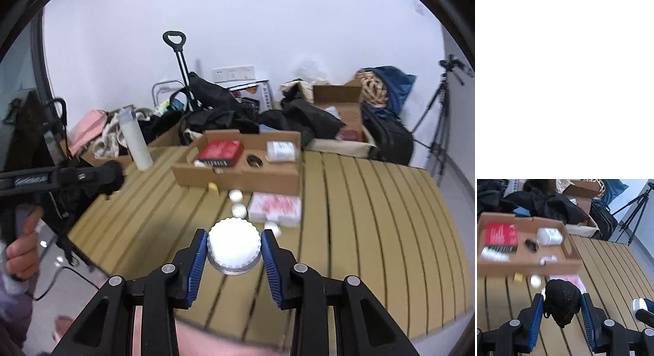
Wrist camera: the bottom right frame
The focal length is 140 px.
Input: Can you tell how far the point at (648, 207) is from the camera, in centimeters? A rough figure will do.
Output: 201
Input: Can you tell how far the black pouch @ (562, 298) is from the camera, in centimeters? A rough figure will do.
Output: 12
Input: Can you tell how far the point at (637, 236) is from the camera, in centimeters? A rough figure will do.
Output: 234
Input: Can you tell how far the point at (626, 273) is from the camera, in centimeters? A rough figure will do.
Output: 62
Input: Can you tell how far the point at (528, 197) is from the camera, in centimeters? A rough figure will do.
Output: 66
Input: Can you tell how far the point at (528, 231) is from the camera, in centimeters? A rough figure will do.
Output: 49
